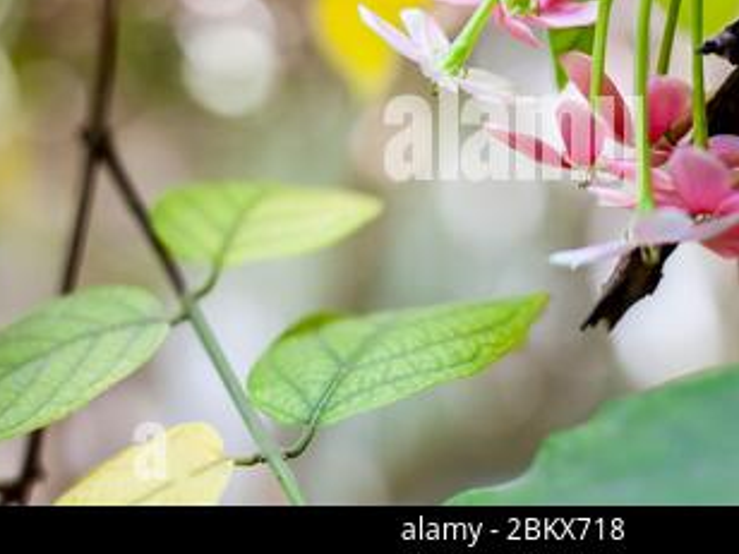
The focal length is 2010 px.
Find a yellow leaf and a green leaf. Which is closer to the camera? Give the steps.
Yellow leaf: at (159, 473), depth: about 40.1 cm
Green leaf: at (718, 442), depth: about 29.3 cm
Compare the depths: 29.3 < 40.1
Closer to the camera: green leaf
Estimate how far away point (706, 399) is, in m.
0.30
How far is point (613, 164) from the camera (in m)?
0.35
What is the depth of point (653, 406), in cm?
29.9
